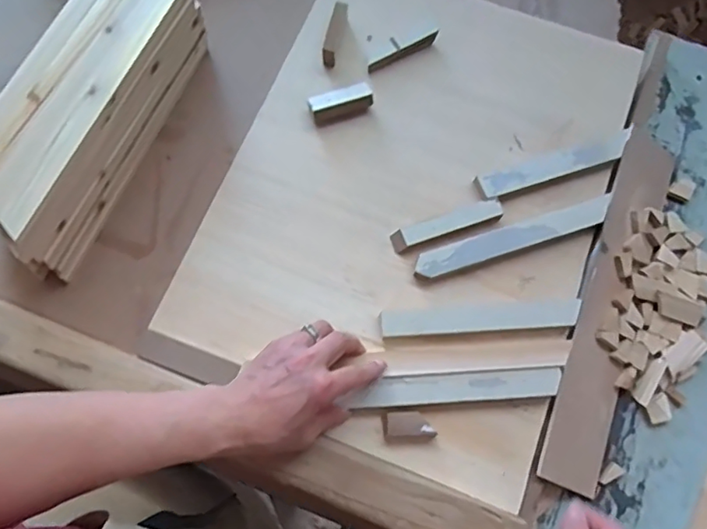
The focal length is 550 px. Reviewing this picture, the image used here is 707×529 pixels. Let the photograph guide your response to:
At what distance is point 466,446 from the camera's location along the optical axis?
1.832 ft

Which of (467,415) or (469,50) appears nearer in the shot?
(467,415)

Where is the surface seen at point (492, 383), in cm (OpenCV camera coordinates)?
(14.4, 12.3, 57.0)

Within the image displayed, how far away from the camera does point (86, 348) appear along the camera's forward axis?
21.91 inches

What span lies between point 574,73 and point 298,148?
359 millimetres

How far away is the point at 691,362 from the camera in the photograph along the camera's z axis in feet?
2.01

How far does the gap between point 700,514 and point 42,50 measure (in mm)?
853

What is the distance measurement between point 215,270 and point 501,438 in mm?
353

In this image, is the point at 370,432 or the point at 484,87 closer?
the point at 370,432

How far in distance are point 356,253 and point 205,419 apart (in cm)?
24.6

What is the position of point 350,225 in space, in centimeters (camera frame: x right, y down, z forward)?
(-0.3, -4.5, 62.6)

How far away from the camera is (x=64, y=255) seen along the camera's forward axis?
59.8 centimetres

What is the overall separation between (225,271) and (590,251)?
411mm

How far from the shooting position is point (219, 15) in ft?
2.35

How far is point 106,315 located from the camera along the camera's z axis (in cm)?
60.8

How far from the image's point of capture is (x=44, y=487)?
387 millimetres

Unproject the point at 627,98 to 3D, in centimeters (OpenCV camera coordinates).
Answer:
(33.7, -20.5, 67.7)

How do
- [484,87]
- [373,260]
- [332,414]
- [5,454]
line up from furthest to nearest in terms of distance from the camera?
1. [484,87]
2. [373,260]
3. [332,414]
4. [5,454]

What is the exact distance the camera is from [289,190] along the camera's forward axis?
2.106ft

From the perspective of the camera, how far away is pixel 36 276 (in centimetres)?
61.4

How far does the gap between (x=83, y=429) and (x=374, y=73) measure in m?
0.52

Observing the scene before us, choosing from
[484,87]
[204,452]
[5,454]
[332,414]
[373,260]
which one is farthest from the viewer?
[484,87]

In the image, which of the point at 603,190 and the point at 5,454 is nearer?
the point at 5,454
